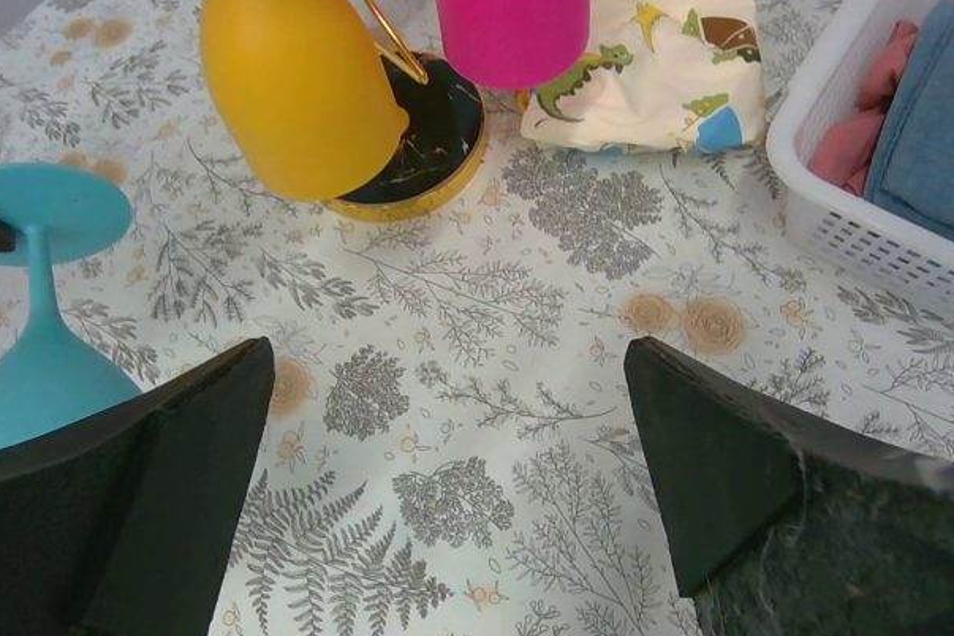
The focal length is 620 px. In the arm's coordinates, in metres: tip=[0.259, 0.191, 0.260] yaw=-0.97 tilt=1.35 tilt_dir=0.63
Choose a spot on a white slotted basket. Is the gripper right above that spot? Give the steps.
White slotted basket: at (825, 209)
Where the gripper would land: (513, 495)
Offset right in the picture ≈ 0.184 m
Offset up in the picture ≈ 0.137 m
Picture right, in the arm's axes = (cos(yaw), sin(yaw)) = (cos(-0.97), sin(-0.97)) = (0.565, -0.825)
Picture up, in the arm's axes = (-sin(yaw), cos(yaw)) = (0.825, 0.565)
Move = offset right × picture right + offset up × picture up = 0.184 × (0.565, -0.825) + 0.137 × (0.825, 0.565) = (0.217, -0.074) m
Target = tip + move = (0.259, 0.191) + (0.217, -0.074) = (0.476, 0.117) m
Distance to move = √(0.217² + (-0.074)²) = 0.229 m
Lined up (within 0.02 m)? 0.229 ≥ 0.02, so no
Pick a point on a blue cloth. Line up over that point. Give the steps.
Blue cloth: at (910, 182)
Where the gripper would land: (513, 495)
Offset right in the picture ≈ 0.252 m
Offset up in the picture ≈ 0.170 m
Picture right, in the arm's axes = (cos(yaw), sin(yaw)) = (cos(-0.97), sin(-0.97)) = (0.565, -0.825)
Picture up, in the arm's axes = (-sin(yaw), cos(yaw)) = (0.825, 0.565)
Move = offset right × picture right + offset up × picture up = 0.252 × (0.565, -0.825) + 0.170 × (0.825, 0.565) = (0.283, -0.112) m
Target = tip + move = (0.259, 0.191) + (0.283, -0.112) = (0.542, 0.079) m
Distance to move = √(0.283² + (-0.112)²) = 0.304 m
Already lined up (within 0.02 m)? 0.304 ≥ 0.02, so no
